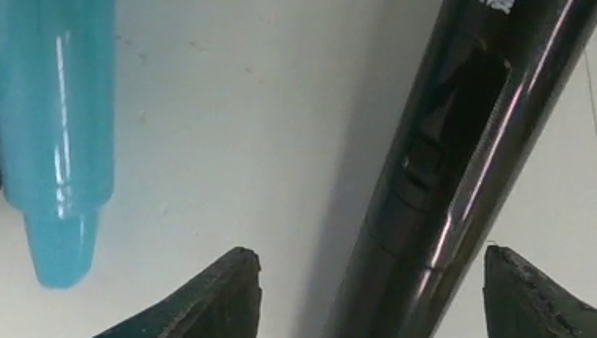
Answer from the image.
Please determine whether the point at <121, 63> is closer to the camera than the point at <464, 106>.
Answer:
No.
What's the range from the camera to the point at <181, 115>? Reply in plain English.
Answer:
The depth of the point at <181, 115> is 22.0 cm.
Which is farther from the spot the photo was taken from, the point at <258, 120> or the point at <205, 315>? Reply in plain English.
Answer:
Of the two, the point at <258, 120> and the point at <205, 315>, the farther is the point at <258, 120>.
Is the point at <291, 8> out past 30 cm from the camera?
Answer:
No.
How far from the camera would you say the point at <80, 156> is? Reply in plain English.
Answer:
Relative to the camera, the point at <80, 156> sits at a depth of 20.3 cm.
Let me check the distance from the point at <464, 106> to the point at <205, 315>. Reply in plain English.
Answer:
The Euclidean distance from the point at <464, 106> to the point at <205, 315> measures 9.0 cm.
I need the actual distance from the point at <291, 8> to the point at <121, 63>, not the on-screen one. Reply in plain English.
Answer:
The Euclidean distance from the point at <291, 8> to the point at <121, 63> measures 5.7 cm.
